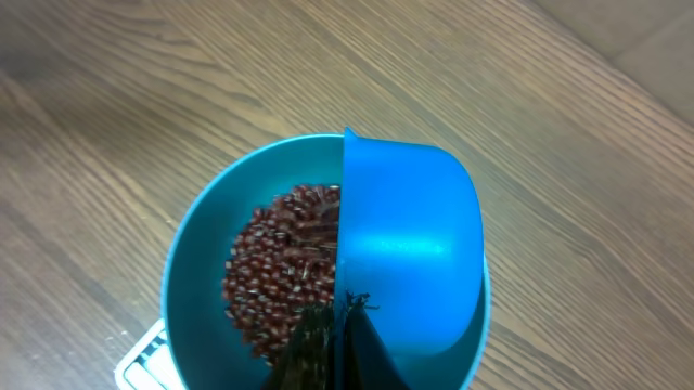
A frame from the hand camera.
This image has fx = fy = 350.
depth from camera for pixel (190, 102)
(A) 121 mm
(B) 295 mm
(C) 77 mm
(D) 189 mm
B

Give me the depth of pixel (640, 224).
(A) 544 mm
(B) 174 mm
(C) 308 mm
(D) 98 mm
C

Pixel (18, 51) or pixel (272, 350): which one is farther away from the camera?
(A) pixel (272, 350)
(B) pixel (18, 51)
B

Tell me the distance from the camera to pixel (204, 111).
(A) 140 mm
(B) 295 mm
(C) 67 mm
(D) 32 mm
B

How far is pixel (18, 51) away from pixel (204, 111)?
(A) 162 mm
(B) 332 mm
A

Say the depth of pixel (499, 54).
(A) 50 mm
(B) 94 mm
(C) 175 mm
(D) 326 mm
D

Tell me how far into the scene pixel (309, 50) sits, measured from the camera.
(A) 486 mm
(B) 312 mm
B

